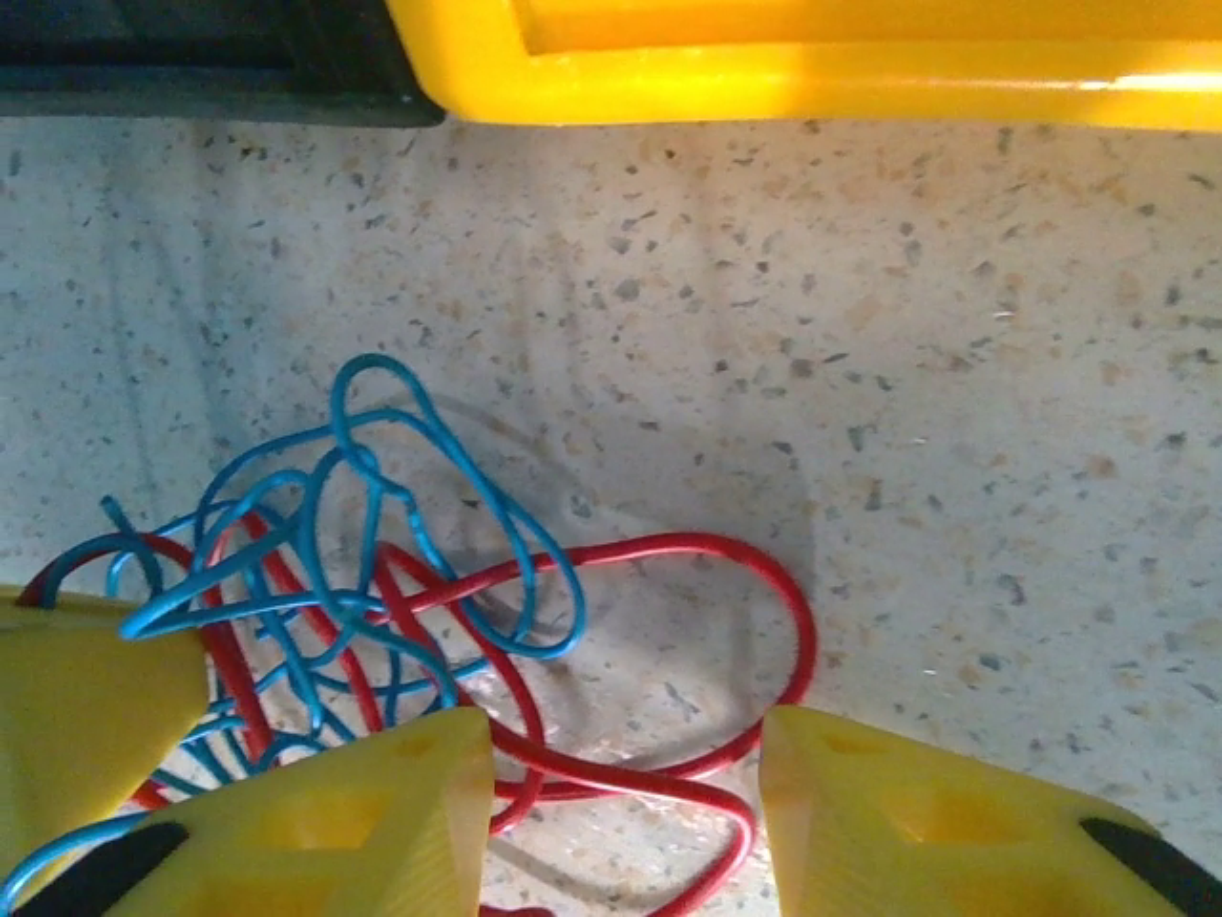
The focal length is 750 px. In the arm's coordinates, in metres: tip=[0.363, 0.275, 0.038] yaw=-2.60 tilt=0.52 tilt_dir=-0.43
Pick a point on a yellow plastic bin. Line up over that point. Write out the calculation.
Yellow plastic bin: pixel (510, 62)
Where the gripper would land: (675, 679)
Gap right in the image ≈ -0.007 m
Gap up in the image ≈ 0.079 m
Image right, in the arm's axes = (cos(yaw), sin(yaw)) = (cos(-2.60), sin(-2.60)) = (-0.857, -0.516)
Image up, in the arm's axes = (-sin(yaw), cos(yaw)) = (0.516, -0.857)
Move = gap right × image right + gap up × image up = -0.007 × (-0.857, -0.516) + 0.079 × (0.516, -0.857) = (0.047, -0.064) m
New position = tip + move = (0.363, 0.275) + (0.047, -0.064) = (0.410, 0.211) m
Length of the move = √(0.047² + (-0.064)²) = 0.079 m
Lined up before moving (within 0.02 m)? 0.079 ≥ 0.02, so no
